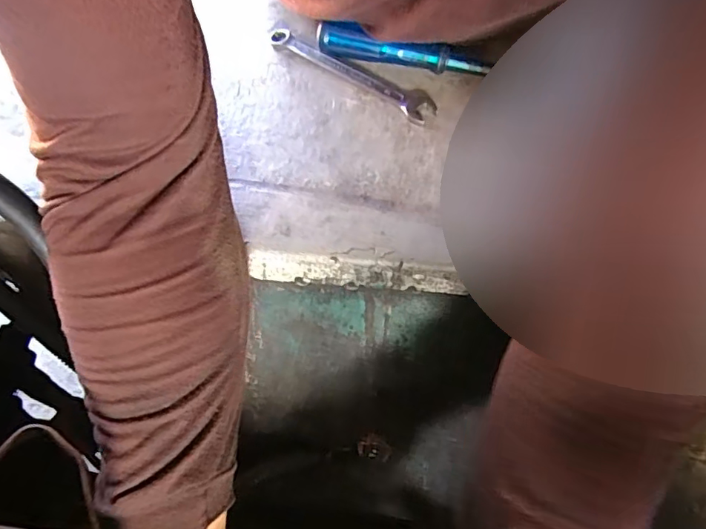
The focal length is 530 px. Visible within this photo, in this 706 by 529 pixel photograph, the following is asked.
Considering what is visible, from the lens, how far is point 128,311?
0.287 m

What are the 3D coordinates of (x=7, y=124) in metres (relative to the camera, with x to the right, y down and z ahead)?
(-1.048, -0.423, 1.597)

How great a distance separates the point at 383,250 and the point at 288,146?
11.3 centimetres

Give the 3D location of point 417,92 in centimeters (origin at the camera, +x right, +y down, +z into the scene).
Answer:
(5.0, -13.4, 40.8)

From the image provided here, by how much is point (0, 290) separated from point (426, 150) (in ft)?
1.130

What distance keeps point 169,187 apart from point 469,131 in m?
0.171

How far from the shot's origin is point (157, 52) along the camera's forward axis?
260 millimetres

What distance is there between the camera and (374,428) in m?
0.419

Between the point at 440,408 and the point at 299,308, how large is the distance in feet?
0.441

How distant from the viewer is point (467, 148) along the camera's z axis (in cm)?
28.9

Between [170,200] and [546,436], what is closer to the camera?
[546,436]

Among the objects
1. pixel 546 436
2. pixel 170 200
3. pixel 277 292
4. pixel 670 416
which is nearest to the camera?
pixel 670 416

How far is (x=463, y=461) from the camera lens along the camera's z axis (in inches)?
16.53

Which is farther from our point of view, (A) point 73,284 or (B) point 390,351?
(B) point 390,351

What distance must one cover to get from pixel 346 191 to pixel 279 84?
0.116 metres

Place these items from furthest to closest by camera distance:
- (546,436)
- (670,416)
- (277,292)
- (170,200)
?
1. (277,292)
2. (170,200)
3. (546,436)
4. (670,416)

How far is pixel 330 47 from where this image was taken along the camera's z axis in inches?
16.47

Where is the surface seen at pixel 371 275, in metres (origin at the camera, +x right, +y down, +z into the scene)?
(0.013, 0.008, 0.364)

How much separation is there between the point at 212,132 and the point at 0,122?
1658 mm

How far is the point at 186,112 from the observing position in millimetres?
288

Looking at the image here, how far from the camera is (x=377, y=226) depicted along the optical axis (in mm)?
366

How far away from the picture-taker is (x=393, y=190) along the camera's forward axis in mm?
377

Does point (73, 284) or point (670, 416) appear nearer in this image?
point (670, 416)
